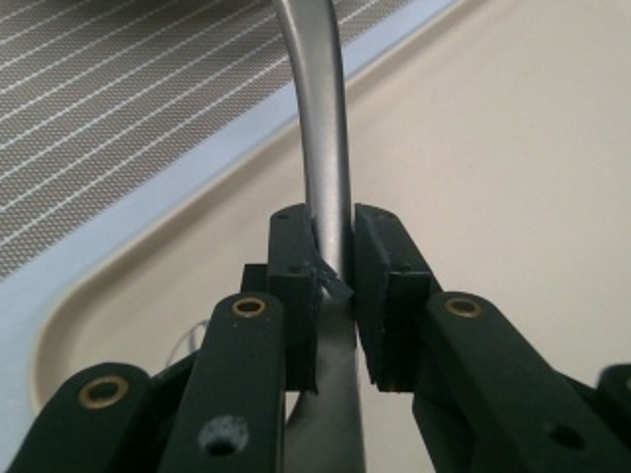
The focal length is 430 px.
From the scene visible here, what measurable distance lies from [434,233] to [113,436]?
15.8 cm

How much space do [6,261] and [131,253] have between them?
5.0 cm

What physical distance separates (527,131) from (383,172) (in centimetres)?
8.2

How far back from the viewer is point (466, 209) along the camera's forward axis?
194 mm

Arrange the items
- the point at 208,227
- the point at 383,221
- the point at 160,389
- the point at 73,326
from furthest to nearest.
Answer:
the point at 208,227
the point at 73,326
the point at 383,221
the point at 160,389

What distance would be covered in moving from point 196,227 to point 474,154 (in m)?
0.132

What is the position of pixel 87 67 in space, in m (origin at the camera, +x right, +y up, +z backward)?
(-0.106, 0.079, -0.192)

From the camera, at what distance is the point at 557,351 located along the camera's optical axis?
0.176 m

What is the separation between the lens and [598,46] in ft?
0.823

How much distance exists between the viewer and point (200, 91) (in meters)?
0.197

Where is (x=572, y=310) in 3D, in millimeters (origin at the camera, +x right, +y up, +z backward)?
(107, -31, -184)

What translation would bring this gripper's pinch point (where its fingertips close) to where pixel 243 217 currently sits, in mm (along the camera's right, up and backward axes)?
(-32, 10, -61)

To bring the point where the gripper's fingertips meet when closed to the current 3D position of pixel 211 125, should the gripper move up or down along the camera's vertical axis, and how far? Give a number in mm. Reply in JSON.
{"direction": "up", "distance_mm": 53}

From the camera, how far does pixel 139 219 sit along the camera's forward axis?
16.9 centimetres

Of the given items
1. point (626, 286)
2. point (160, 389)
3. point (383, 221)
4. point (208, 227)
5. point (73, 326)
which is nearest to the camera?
point (160, 389)

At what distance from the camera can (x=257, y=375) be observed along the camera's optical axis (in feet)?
0.182

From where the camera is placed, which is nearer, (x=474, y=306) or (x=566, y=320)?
(x=474, y=306)

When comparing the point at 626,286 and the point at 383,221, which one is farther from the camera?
the point at 626,286

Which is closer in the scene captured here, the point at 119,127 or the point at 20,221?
the point at 20,221

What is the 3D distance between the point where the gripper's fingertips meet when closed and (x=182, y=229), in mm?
75

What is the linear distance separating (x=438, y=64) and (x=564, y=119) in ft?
0.229

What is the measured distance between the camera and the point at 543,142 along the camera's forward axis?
0.710 feet

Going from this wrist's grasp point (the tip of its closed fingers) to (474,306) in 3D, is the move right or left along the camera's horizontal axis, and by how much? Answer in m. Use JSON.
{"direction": "right", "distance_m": 0.024}

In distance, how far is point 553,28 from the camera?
25.1 centimetres

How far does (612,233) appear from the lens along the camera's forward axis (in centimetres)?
20.3

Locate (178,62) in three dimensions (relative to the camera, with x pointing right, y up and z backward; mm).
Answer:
(-66, 84, -202)
